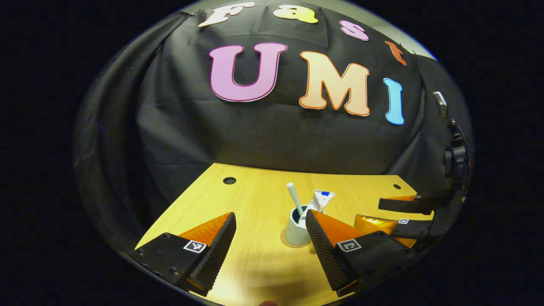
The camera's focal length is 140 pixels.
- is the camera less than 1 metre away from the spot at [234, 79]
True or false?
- true
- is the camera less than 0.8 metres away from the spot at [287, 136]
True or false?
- true
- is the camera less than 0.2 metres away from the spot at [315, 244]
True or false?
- true
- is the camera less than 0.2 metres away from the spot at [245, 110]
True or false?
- false
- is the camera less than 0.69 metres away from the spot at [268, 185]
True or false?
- true
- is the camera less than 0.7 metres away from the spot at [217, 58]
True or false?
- true
